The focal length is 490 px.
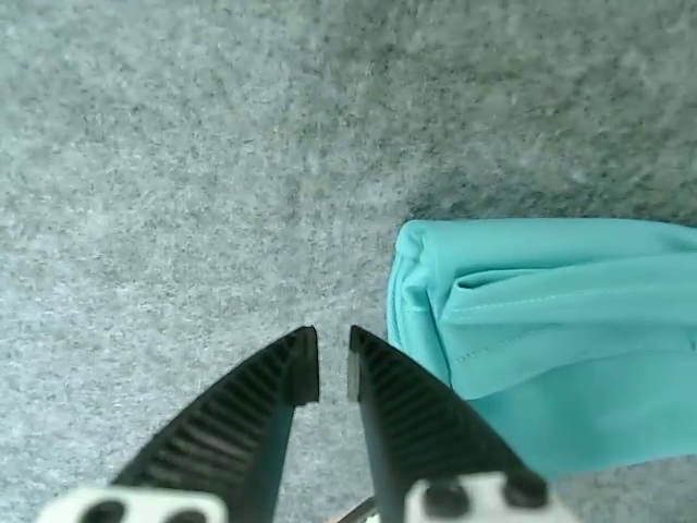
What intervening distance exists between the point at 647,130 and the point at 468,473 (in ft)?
0.446

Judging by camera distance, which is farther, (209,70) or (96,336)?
(96,336)

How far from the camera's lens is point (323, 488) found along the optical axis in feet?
0.795

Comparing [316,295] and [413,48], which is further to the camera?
[316,295]

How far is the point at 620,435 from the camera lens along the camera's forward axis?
22.2 cm

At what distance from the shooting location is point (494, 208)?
0.173 metres

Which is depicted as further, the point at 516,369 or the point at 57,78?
the point at 516,369

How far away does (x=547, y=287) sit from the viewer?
0.550 feet

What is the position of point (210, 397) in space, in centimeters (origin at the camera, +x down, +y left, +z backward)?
(2.8, 2.8, -10.2)

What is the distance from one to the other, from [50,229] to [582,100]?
17.9cm

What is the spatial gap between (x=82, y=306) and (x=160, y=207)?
5.4 centimetres

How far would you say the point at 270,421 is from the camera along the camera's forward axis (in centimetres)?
9.7

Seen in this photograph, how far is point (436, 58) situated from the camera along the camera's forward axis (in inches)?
5.75

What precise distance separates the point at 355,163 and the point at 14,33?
10.4 centimetres

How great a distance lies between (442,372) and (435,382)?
2.99 inches

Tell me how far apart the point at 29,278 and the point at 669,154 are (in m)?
0.226

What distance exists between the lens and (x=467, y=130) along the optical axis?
0.519 ft

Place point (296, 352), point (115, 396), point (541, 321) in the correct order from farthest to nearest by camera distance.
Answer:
point (115, 396)
point (541, 321)
point (296, 352)

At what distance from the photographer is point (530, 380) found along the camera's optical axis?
0.202 m

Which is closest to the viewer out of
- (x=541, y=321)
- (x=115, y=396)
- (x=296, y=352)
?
(x=296, y=352)

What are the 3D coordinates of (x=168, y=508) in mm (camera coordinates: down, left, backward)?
(35, 26, -71)

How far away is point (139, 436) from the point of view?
22.1 cm

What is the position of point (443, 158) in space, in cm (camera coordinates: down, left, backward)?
(-3.4, -3.2, -16.2)
